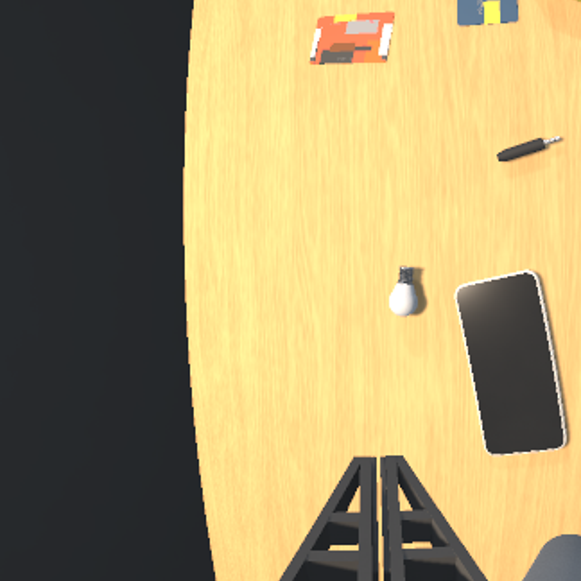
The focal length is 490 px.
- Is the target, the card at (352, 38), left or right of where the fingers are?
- left
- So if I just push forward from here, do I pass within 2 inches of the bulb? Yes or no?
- no
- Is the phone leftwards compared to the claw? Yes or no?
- no
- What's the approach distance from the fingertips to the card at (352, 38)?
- around 16.3 inches
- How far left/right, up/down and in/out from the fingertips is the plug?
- 4.8 inches right; 1.3 inches up; 11.5 inches forward
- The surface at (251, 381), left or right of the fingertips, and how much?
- 4.8 inches left
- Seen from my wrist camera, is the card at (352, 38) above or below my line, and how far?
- 4.9 inches up
